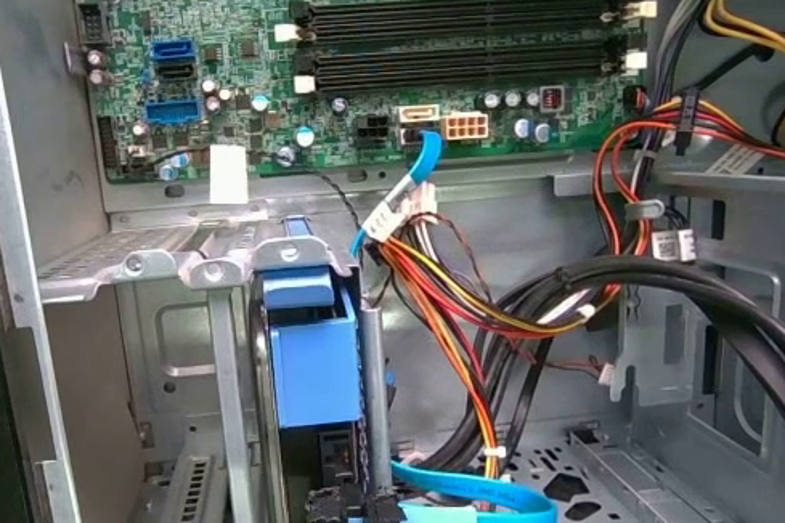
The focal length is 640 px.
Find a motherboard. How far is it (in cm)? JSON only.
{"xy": [307, 31], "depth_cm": 26.9}
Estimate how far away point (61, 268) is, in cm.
18.5
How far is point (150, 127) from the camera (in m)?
0.278
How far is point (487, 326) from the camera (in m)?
0.253
